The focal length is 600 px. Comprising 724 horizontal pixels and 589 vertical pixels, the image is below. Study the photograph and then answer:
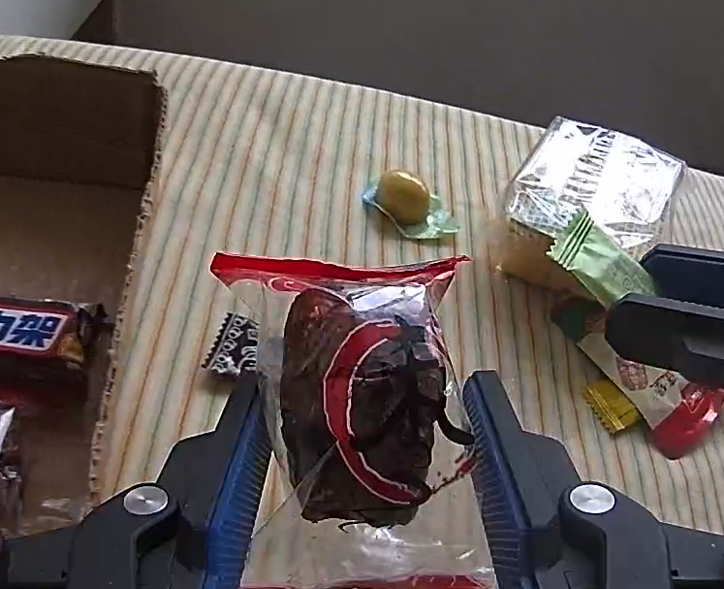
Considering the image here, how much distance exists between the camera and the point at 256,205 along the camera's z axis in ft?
0.929

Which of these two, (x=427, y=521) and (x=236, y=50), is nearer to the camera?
(x=427, y=521)

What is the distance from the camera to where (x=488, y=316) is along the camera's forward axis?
0.276 metres

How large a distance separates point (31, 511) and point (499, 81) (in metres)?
0.809

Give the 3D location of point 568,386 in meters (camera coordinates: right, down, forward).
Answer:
(0.095, 0.044, 0.262)

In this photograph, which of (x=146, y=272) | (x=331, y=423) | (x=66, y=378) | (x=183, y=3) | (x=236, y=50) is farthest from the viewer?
(x=236, y=50)

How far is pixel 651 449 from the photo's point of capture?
0.815 ft

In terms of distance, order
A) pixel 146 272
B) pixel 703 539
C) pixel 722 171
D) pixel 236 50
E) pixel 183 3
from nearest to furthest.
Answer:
pixel 703 539
pixel 146 272
pixel 183 3
pixel 236 50
pixel 722 171

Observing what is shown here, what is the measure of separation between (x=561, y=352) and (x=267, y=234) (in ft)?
0.492

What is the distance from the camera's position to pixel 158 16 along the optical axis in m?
0.722

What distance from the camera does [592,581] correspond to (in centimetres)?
6.9

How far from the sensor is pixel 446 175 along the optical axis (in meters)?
0.331

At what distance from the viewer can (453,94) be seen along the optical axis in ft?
2.726

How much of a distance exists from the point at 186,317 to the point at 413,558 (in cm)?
16.3

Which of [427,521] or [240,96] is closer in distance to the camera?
[427,521]

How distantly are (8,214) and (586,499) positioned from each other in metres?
0.258

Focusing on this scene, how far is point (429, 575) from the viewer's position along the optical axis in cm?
9.9

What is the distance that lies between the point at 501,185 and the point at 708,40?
2.209 feet

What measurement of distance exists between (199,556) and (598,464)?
0.687ft

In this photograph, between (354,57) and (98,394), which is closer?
(98,394)

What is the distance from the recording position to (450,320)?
10.63 inches

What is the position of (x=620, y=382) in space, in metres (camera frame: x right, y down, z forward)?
(0.121, 0.044, 0.261)

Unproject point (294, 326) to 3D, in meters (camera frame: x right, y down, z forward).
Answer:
(-0.012, 0.006, 0.107)
